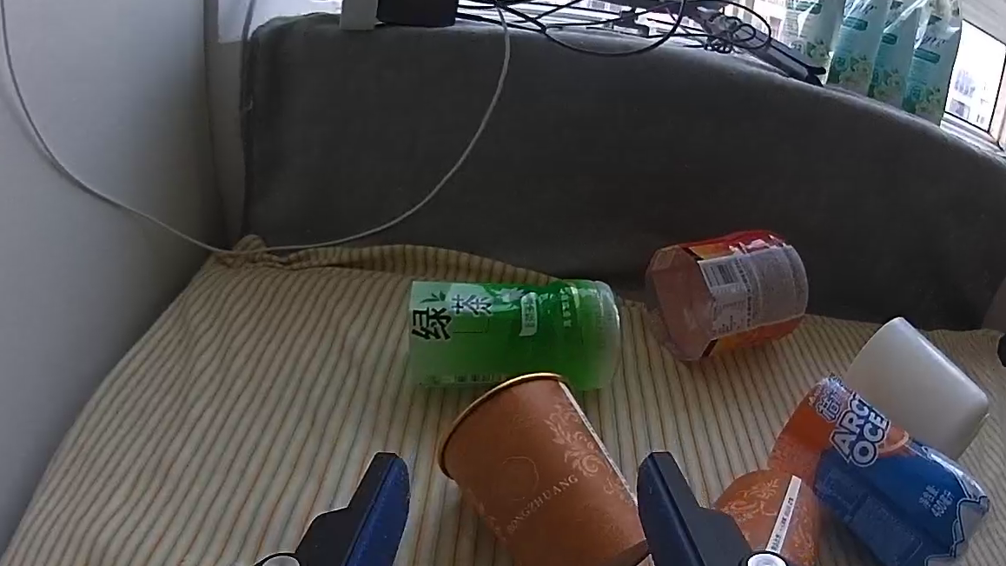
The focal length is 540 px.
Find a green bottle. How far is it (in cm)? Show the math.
Pixel: (469, 331)
Endpoints: (409, 334), (619, 334)
Span in the image = 619 - 409 = 210 px
True span: about 11.4 cm
Depth = focal length * true span / span in the image = 540 * 11.4 / 210 = 29.3 cm
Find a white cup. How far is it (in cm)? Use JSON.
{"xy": [898, 370], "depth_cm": 27.9}
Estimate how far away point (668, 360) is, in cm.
36.0
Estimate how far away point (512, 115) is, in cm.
39.3
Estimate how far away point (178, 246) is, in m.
0.399
